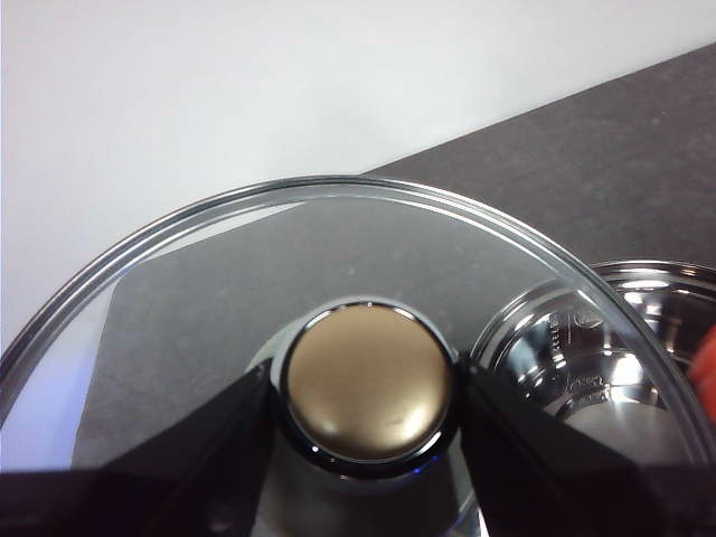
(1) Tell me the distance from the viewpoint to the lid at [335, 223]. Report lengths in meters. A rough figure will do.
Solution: 0.77 m
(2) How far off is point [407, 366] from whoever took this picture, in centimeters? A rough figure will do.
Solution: 11 cm
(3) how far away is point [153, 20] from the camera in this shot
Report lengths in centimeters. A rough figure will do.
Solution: 63 cm
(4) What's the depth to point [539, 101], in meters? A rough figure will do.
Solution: 0.80 m
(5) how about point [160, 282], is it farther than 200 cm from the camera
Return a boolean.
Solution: False
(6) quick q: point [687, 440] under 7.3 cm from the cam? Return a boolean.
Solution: False
